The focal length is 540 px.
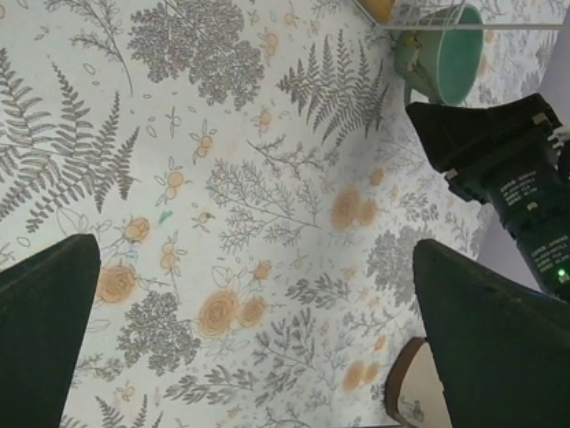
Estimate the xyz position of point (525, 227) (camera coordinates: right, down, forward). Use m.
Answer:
(0.181, 0.010, 0.414)

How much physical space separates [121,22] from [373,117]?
11.32 inches

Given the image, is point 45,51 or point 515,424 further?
point 45,51

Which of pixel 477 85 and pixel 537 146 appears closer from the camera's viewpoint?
pixel 537 146

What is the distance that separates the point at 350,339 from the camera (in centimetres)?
61.5

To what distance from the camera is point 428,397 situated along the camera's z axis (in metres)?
0.676

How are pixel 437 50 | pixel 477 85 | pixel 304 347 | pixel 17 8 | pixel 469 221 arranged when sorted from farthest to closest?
pixel 469 221, pixel 477 85, pixel 304 347, pixel 437 50, pixel 17 8

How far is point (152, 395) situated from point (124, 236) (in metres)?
0.139

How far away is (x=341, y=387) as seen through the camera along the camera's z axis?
63.0 cm

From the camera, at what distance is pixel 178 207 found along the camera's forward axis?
0.387 metres

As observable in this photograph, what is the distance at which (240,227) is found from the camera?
0.439 meters

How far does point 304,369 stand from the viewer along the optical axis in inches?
22.22

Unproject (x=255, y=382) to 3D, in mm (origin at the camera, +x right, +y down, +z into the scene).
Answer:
(-28, 156, 508)

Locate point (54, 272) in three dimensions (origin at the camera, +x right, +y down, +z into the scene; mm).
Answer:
(-52, 13, 118)

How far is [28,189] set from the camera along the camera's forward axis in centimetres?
30.3

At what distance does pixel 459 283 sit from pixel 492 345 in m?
0.019

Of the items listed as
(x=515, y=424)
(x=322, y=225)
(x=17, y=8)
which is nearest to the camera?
(x=515, y=424)

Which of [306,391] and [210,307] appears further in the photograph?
[306,391]

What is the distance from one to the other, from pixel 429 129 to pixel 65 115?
1.006 ft

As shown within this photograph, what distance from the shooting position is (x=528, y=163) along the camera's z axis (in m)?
0.418

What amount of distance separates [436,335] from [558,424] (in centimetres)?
5.3

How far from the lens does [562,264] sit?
39.8 centimetres

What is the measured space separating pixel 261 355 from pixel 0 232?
0.907ft
